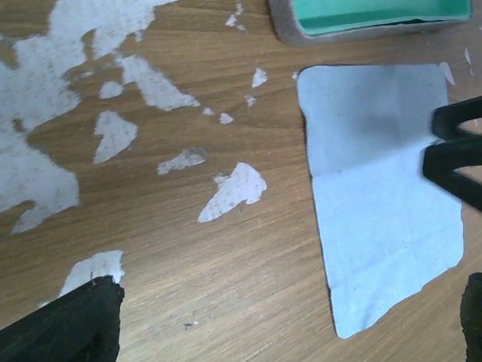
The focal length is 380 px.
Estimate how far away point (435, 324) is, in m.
0.25
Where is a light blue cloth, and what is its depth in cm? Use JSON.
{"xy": [390, 227], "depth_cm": 21.9}
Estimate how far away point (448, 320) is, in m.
0.26
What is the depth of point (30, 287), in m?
0.11
